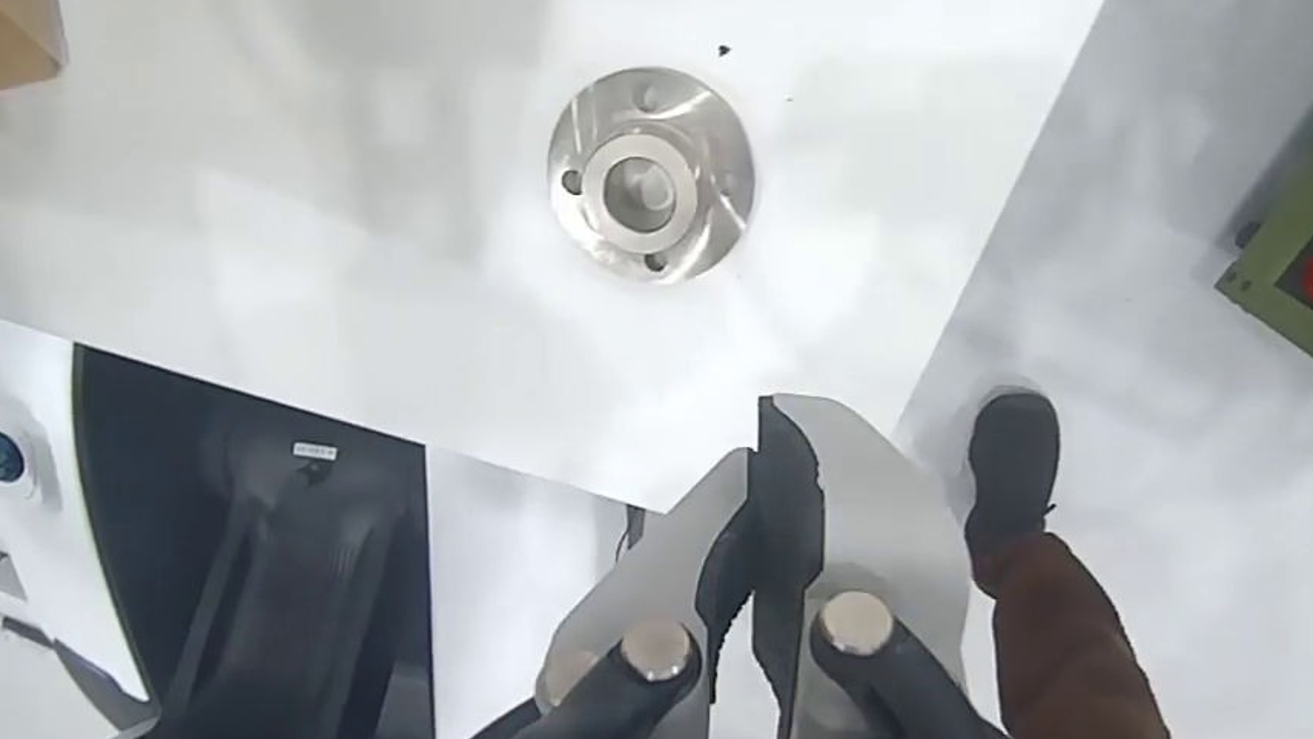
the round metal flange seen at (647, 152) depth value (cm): 19.9
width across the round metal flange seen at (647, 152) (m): 0.058
